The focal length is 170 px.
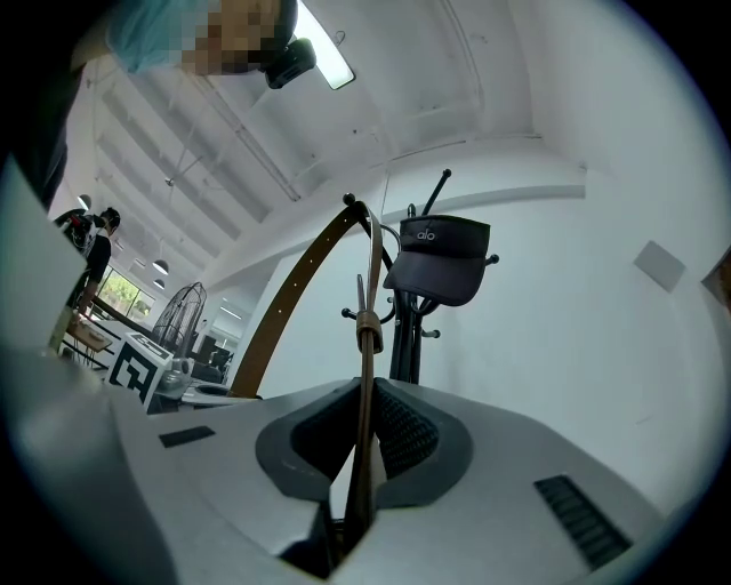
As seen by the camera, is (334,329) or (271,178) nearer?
(334,329)

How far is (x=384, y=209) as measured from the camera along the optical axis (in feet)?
3.49

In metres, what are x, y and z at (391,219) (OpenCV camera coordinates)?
(0.146, -0.458, 1.037)

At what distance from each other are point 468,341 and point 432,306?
1.174 ft

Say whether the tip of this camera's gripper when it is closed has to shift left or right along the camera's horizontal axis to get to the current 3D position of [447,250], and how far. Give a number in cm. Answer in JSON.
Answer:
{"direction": "right", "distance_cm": 11.7}

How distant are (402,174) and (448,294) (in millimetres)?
1499

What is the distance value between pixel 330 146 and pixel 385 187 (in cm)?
124.6

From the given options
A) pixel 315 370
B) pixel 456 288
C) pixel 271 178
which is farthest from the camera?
pixel 271 178

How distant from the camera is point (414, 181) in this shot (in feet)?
3.75

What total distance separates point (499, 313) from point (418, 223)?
0.48 meters

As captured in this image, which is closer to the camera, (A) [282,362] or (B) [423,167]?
(A) [282,362]

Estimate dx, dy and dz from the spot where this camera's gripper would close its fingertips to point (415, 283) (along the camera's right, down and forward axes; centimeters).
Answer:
(7.0, -6.4, 11.9)

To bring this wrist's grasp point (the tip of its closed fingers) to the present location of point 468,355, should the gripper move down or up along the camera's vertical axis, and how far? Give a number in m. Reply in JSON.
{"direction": "down", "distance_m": 0.145}

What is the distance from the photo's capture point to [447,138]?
132.6cm

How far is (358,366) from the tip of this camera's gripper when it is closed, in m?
0.57

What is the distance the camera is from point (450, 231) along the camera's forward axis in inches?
8.76

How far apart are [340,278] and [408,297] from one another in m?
0.69

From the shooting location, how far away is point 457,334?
528 mm

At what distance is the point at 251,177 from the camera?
7.138 feet

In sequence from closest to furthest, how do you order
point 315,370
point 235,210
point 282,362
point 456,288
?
1. point 456,288
2. point 315,370
3. point 282,362
4. point 235,210

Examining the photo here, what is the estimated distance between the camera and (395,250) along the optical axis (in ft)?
2.89

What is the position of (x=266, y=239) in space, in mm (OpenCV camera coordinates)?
(-1331, -695, 2022)

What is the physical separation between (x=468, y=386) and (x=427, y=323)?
0.818ft

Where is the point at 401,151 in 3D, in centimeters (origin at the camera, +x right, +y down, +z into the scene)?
(36.1, -152.9, 154.7)

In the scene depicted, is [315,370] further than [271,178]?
No

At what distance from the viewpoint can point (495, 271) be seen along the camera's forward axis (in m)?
0.58

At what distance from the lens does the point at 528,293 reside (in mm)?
476
